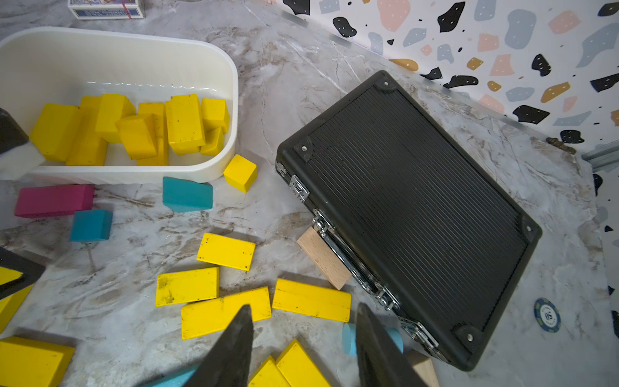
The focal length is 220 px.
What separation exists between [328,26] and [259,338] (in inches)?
19.67

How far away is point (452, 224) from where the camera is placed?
0.26 metres

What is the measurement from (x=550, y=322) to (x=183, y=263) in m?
0.50

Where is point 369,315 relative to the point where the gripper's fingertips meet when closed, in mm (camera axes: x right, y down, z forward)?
(24, -6, -11)

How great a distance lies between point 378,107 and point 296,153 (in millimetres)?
133

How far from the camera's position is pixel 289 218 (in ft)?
0.94

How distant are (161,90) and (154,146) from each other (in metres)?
0.10

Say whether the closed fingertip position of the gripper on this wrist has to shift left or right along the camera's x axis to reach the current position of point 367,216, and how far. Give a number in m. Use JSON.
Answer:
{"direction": "right", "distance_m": 0.069}

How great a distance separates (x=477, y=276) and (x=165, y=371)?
34.6cm

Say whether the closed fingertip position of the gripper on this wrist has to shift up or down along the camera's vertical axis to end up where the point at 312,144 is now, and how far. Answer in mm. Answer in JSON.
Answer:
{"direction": "up", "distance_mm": 103}

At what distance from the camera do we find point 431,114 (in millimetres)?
387

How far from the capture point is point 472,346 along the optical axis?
0.706 ft

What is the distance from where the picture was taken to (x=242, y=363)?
3.12 inches

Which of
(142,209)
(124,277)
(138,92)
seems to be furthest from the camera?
(138,92)

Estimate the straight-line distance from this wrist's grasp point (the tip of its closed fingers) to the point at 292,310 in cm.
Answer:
16.7

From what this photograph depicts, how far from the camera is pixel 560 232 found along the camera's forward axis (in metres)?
0.36

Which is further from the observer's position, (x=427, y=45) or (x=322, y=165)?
(x=427, y=45)

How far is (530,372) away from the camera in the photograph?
0.28 m

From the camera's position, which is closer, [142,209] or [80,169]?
[80,169]

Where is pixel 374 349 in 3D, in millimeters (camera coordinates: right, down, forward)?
(23, 48, 71)

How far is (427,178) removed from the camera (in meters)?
0.27

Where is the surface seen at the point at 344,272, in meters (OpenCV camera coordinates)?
(0.048, 0.091, 0.265)

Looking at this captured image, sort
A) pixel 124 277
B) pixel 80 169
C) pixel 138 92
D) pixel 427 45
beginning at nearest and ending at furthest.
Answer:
pixel 80 169 < pixel 124 277 < pixel 138 92 < pixel 427 45

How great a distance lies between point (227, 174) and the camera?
10.29 inches

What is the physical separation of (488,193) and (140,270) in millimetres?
430

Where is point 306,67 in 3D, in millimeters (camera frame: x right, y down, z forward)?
(3, -197, 368)

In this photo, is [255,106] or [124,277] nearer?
[124,277]
